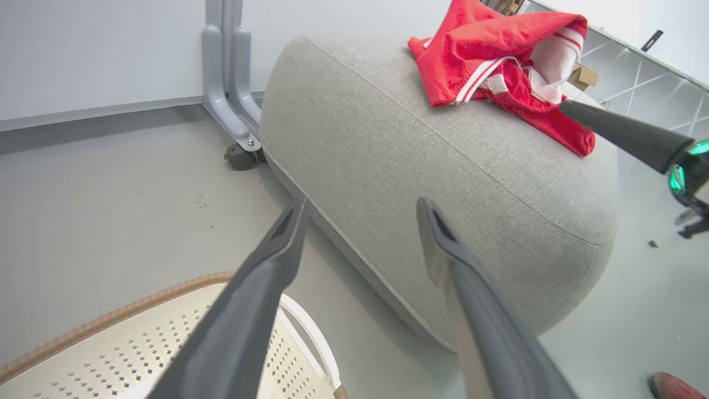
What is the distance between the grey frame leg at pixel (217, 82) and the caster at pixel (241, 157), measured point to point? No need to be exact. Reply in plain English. The grey frame leg at pixel (217, 82) and the caster at pixel (241, 157) are 19 cm apart.
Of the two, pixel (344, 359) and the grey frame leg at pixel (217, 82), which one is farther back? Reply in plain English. Comparing how far pixel (344, 359) and the grey frame leg at pixel (217, 82) are from the camera, the farther is the grey frame leg at pixel (217, 82).
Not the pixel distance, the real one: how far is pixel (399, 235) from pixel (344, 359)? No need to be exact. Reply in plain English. The straight-line distance between pixel (399, 235) and pixel (344, 359) is 23 cm.
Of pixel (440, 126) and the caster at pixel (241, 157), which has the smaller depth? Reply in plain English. For pixel (440, 126) versus the caster at pixel (241, 157), closer to the camera is pixel (440, 126).
